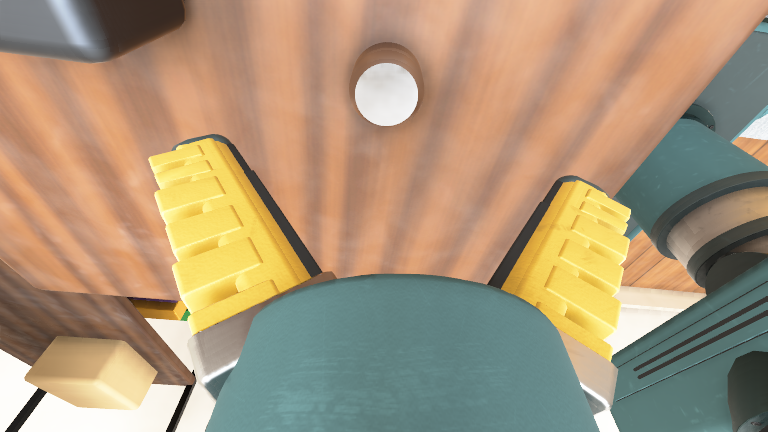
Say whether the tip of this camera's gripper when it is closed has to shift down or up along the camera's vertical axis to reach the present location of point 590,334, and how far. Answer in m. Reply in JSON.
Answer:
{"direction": "down", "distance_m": 0.035}

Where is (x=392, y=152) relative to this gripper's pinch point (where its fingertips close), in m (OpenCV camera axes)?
(0.002, -0.037, 0.109)

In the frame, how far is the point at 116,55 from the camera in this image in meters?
0.125

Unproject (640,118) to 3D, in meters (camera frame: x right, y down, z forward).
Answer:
(0.173, -0.066, 0.205)

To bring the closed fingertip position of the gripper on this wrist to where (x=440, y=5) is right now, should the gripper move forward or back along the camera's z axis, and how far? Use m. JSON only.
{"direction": "forward", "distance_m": 0.045}

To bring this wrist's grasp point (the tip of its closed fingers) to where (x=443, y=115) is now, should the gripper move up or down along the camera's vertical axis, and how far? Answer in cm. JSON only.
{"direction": "up", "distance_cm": 5.8}

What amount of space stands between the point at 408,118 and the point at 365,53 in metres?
0.043

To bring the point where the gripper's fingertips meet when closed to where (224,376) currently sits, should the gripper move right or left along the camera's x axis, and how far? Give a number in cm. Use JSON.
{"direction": "left", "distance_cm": 3.0}

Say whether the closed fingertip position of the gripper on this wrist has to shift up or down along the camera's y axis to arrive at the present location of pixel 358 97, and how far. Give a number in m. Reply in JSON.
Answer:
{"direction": "up", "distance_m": 0.057}

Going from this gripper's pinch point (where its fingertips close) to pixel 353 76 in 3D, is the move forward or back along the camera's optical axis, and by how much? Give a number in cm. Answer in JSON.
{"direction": "forward", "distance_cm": 5.3}

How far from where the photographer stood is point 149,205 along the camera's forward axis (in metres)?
0.268

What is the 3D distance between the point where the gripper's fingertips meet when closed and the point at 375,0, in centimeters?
11.4

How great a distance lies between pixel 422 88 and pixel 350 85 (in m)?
0.041

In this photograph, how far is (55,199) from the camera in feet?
0.872

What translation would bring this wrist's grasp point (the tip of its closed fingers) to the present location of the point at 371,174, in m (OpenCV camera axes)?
(-0.014, -0.022, 0.123)

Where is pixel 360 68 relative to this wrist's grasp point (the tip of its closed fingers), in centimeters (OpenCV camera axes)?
(-1.7, -7.0, 4.9)

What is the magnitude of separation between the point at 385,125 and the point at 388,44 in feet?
0.145

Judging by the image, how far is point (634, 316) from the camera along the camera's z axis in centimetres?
161.3

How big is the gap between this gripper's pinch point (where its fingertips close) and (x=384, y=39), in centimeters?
10.8

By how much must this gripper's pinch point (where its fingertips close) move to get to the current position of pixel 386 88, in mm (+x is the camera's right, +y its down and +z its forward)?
(-3, -61, 53)
